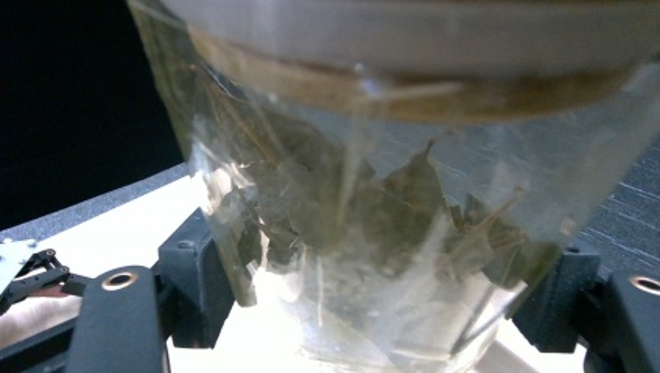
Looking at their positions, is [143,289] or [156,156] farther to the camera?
[156,156]

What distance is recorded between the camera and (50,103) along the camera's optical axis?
2.983ft

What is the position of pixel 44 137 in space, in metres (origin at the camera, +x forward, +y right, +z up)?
(0.944, -0.802, 0.137)

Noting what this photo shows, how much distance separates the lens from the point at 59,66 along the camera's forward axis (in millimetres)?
881

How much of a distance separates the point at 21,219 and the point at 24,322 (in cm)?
96.6

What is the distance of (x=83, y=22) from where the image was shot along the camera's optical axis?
86.8 centimetres

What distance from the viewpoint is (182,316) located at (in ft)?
0.24

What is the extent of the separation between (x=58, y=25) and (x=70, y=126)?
27.0cm

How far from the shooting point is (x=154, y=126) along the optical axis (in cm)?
111.5

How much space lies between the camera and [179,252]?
68 millimetres

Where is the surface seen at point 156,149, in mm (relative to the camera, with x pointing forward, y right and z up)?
(1167, -599, 125)

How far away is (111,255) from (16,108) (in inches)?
30.89

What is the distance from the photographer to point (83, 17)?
2.835 feet

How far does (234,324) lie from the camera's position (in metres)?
0.33

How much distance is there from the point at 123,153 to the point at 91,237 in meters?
0.80

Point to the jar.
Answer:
(374, 233)

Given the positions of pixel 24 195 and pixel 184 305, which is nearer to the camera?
pixel 184 305

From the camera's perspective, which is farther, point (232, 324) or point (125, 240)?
point (125, 240)
